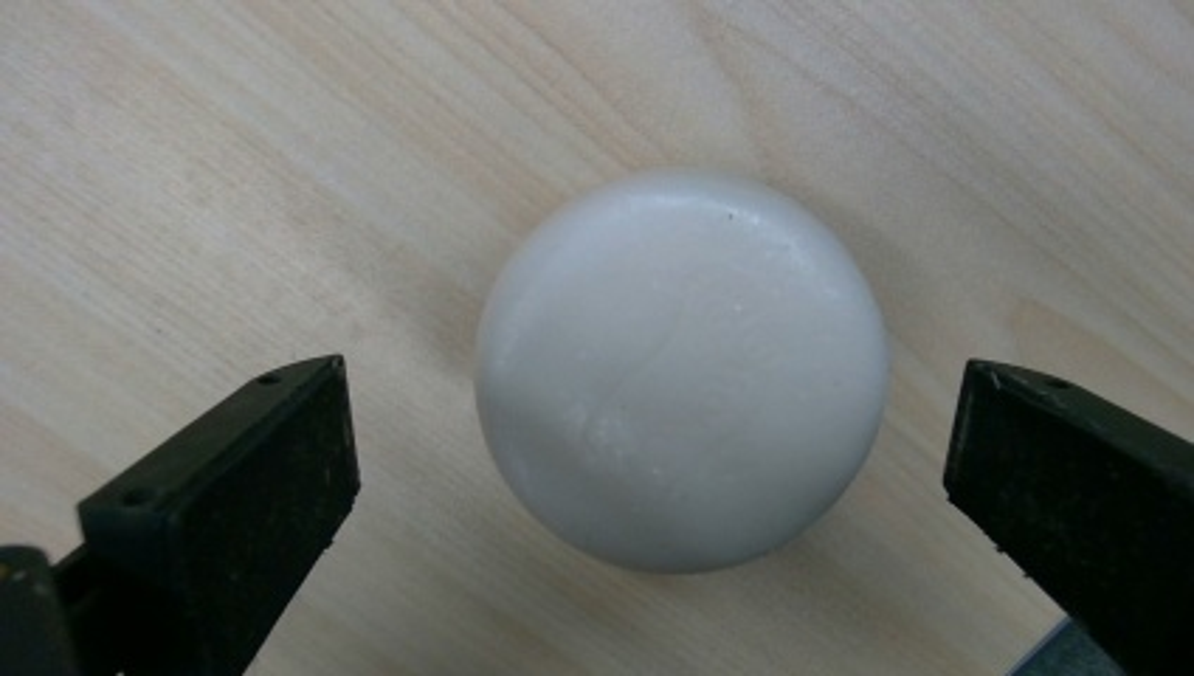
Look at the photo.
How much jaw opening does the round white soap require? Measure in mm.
62

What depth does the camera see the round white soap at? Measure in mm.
91

